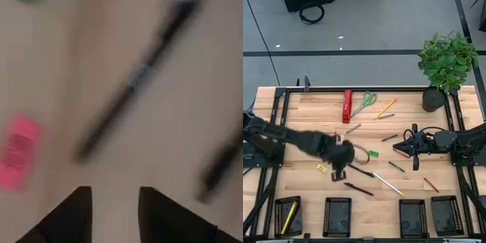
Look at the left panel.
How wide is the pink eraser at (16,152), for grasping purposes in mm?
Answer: 24 mm
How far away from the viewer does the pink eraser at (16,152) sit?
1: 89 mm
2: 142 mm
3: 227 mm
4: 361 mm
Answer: 3
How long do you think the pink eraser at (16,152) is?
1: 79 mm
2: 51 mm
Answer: 2
